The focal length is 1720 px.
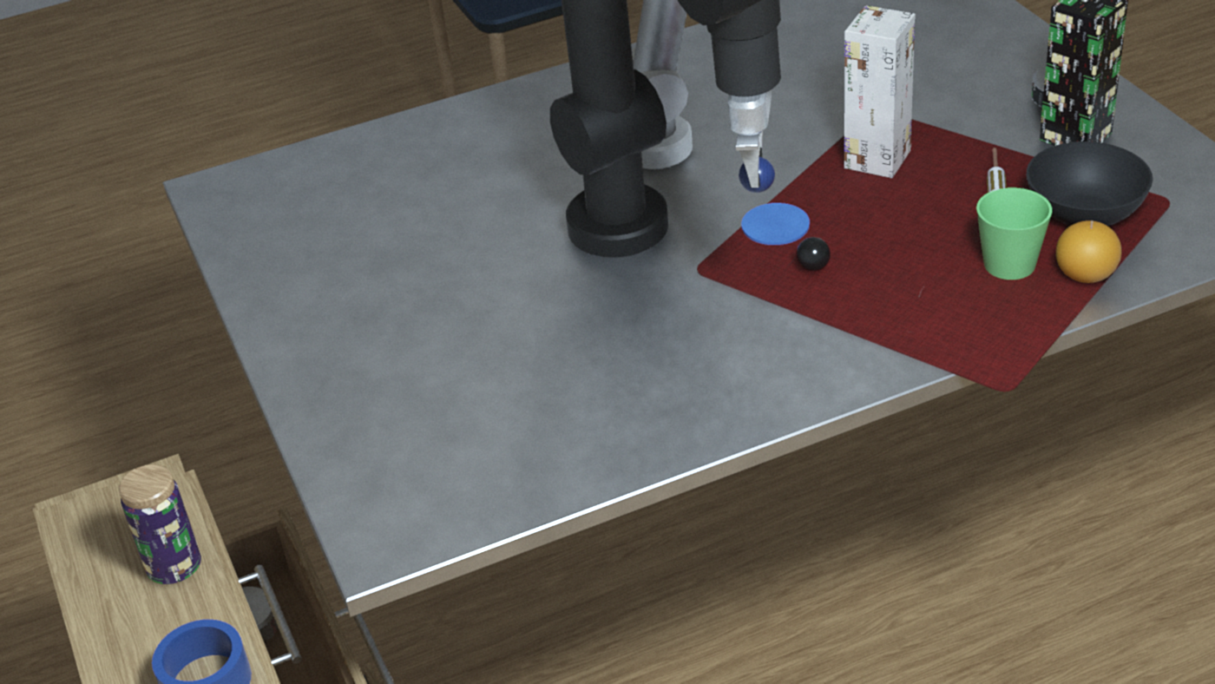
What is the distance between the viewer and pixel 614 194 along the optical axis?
7.149 feet

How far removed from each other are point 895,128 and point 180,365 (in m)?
1.602

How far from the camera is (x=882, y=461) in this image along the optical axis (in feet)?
9.555

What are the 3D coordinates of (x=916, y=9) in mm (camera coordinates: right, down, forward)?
(476, -510, 2644)

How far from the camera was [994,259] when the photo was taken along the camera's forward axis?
2.094 m

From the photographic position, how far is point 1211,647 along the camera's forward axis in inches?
100.33

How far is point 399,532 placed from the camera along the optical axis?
1.859m

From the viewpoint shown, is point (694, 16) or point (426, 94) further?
point (426, 94)

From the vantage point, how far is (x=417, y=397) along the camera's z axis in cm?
203.0

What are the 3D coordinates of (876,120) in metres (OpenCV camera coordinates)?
(0.352, -0.290, 2.251)

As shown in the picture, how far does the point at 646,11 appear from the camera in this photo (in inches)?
88.74

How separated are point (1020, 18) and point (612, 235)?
819 mm

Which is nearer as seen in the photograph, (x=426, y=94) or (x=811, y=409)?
(x=811, y=409)

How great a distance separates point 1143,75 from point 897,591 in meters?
1.640

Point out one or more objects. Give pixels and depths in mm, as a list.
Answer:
- box (878, 90): 2221 mm
- coaster (775, 224): 2229 mm

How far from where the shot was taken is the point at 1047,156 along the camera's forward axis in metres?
2.220

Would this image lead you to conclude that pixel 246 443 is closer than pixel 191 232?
No

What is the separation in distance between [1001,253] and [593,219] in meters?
0.517
